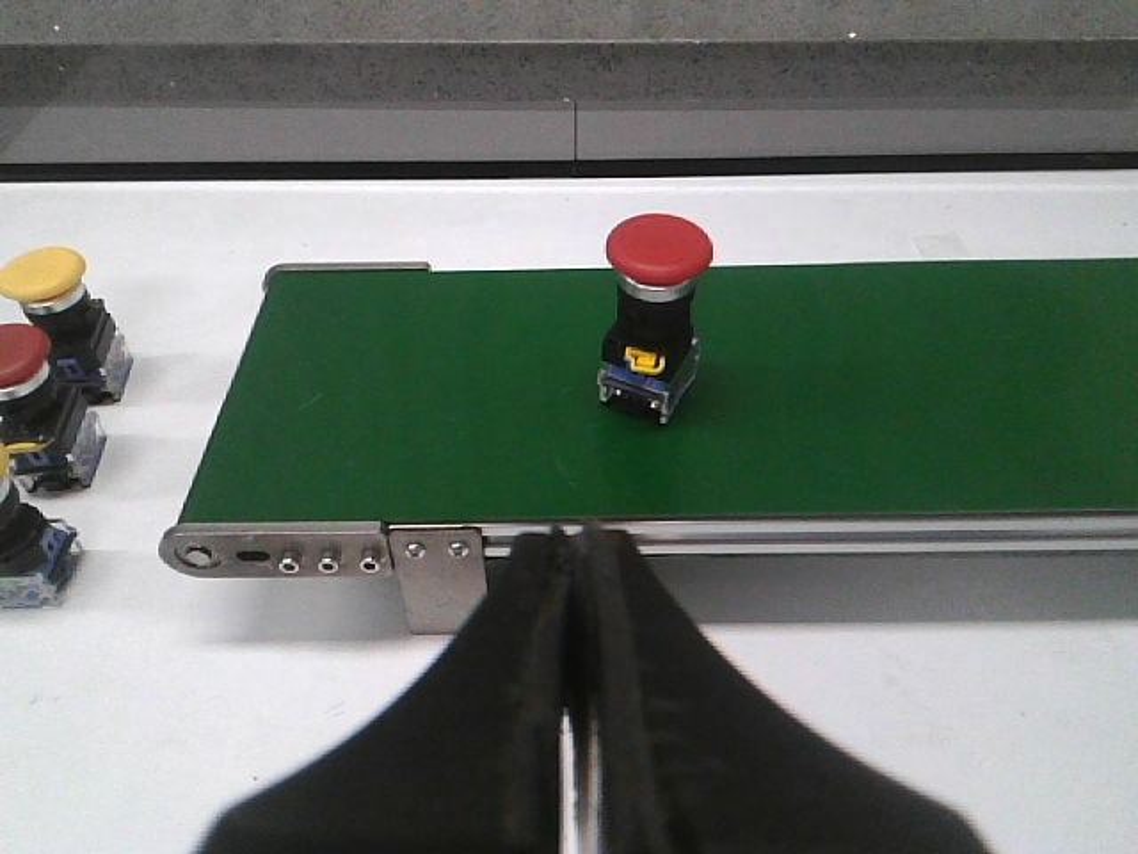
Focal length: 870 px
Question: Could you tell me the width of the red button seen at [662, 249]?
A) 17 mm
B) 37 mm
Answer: B) 37 mm

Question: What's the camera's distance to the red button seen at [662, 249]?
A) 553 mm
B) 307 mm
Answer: B) 307 mm

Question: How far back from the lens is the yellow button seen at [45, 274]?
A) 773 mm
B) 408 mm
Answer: B) 408 mm

